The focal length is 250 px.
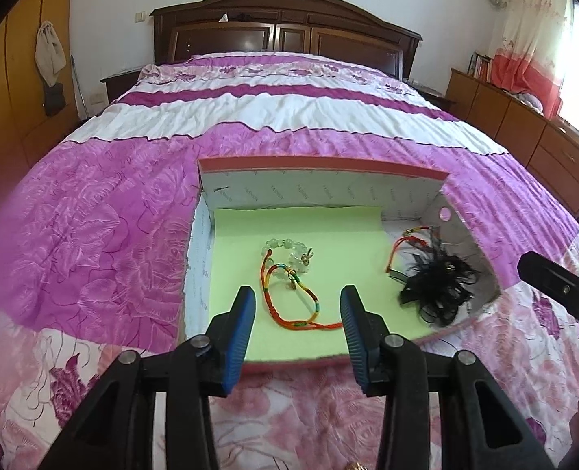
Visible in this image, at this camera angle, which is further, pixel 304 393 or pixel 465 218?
pixel 465 218

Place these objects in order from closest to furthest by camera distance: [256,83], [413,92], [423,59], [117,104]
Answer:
[117,104]
[256,83]
[413,92]
[423,59]

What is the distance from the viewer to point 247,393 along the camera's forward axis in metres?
0.151

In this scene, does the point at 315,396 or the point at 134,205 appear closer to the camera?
the point at 315,396

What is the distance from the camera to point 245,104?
54.9cm

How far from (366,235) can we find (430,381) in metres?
0.222

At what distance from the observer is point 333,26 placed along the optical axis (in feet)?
4.307

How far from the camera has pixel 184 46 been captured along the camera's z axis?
4.076 ft

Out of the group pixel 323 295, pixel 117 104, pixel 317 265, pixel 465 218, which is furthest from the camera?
pixel 117 104

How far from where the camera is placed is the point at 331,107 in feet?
2.038

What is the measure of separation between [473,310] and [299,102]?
24.57 inches

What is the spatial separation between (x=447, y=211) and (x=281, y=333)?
232mm

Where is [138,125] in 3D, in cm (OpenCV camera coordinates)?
(-35.6, -25.5, 46.6)

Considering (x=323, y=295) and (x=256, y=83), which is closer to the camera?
(x=323, y=295)

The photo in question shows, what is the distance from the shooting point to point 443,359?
0.220 ft

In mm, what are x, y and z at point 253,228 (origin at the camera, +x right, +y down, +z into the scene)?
(-38, -7, 260)

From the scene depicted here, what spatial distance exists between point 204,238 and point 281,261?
0.254ft

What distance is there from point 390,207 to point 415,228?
0.045 m

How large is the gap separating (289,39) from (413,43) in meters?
1.030

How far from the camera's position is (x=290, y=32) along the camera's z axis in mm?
1298

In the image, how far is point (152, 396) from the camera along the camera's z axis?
6.1cm

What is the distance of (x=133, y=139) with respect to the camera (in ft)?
1.342

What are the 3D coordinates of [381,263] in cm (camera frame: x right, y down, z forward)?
(9.6, 2.9, 24.7)
